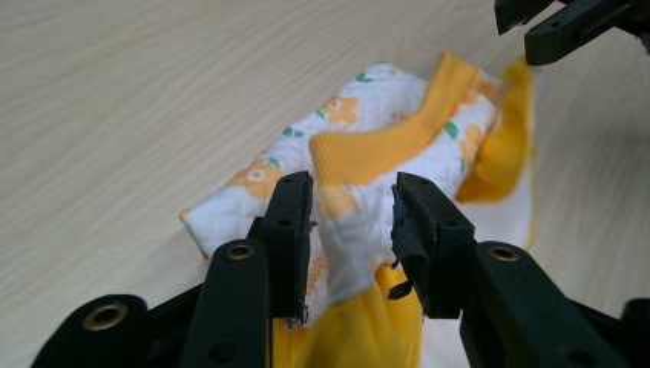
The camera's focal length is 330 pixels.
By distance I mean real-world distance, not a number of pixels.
Distance of the spot at (x=28, y=235) relative to the spot at (x=166, y=178)? A rough figure will do. Spell it out.
seven centimetres
Between the spot at (x=457, y=239) and the spot at (x=272, y=49), what's closest to the camera?
the spot at (x=457, y=239)
Checking: how far is the spot at (x=272, y=49) from the spot at (x=457, y=239)? A rough figure will do. Spell it out.
twenty-six centimetres
Ranking the spot at (x=476, y=330) and the spot at (x=28, y=235) by distance from the camera, which comes out farther?
the spot at (x=28, y=235)
Is the spot at (x=615, y=135) more distant from the camera than 42 centimetres?
no
Could you work out the distance between the spot at (x=615, y=135) and the spot at (x=476, y=330)? A rough figure will do. Spell it out.
thirty-two centimetres
Tell me how far into the scene the spot at (x=166, y=178) sits, measured from the camera. A rough figure will do. Spell it out.
twenty-one centimetres
